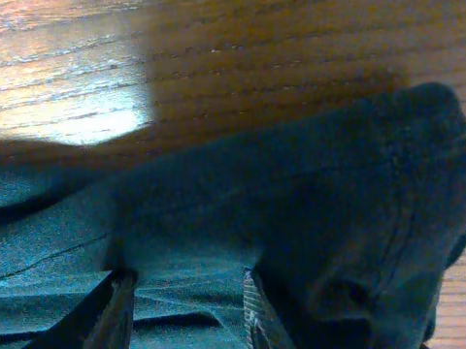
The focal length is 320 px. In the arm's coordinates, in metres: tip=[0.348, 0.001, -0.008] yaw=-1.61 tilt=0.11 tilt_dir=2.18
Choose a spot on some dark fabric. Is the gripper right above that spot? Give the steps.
Dark fabric: pixel (323, 199)
Where the gripper would land: (190, 281)
Error right in the image ≈ 0.033 m
Error up in the image ≈ 0.033 m
Image right, in the arm's axes = (cos(yaw), sin(yaw)) = (cos(-1.61), sin(-1.61)) = (-0.039, -0.999)
Image up, in the arm's axes = (-sin(yaw), cos(yaw)) = (0.999, -0.039)
Move = error right × image right + error up × image up = 0.033 × (-0.039, -0.999) + 0.033 × (0.999, -0.039) = (0.032, -0.034) m
Goal = tip + move = (0.348, 0.001) + (0.032, -0.034) = (0.380, -0.033) m
Length of the move = √(0.032² + (-0.034)²) = 0.047 m
Lined up (within 0.02 m)? 0.047 ≥ 0.02, so no
